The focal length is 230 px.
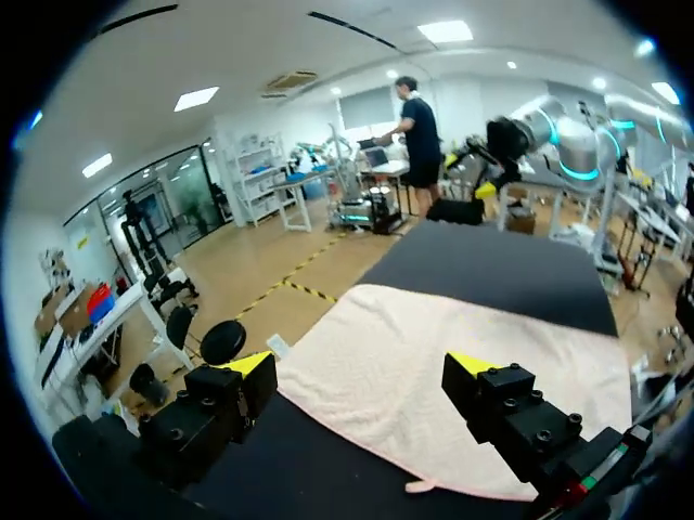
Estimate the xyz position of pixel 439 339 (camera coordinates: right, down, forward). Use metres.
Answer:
(0.150, 0.128, 0.381)

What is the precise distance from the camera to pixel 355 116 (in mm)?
4119

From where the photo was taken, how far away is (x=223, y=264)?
2.49 meters

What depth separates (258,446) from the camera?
0.25 meters

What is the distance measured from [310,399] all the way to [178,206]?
4.21 metres

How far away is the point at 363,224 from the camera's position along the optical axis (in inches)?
100.38

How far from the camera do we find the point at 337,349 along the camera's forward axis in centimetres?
41.0

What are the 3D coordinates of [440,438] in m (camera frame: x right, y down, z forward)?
(0.115, 0.232, 0.236)

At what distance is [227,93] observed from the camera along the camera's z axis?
1.96 m

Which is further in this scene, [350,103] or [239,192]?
[350,103]

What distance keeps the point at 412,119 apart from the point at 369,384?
5.695 ft

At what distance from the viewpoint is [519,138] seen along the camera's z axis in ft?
0.97

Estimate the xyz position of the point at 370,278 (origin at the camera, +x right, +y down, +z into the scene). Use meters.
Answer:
(0.035, 0.026, 0.586)

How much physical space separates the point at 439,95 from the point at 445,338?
15.173 feet

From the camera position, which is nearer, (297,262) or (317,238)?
(297,262)

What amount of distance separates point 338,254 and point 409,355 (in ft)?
6.18

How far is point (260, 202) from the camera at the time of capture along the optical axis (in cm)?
351.5

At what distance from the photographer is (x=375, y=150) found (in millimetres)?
2098

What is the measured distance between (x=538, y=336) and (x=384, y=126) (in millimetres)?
4732

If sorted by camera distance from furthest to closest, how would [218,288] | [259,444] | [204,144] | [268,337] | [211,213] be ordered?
[211,213]
[204,144]
[218,288]
[268,337]
[259,444]

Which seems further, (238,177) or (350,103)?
(350,103)

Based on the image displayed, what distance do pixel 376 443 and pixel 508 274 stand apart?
482 mm

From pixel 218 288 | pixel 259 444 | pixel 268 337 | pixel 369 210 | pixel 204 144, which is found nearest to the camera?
pixel 259 444
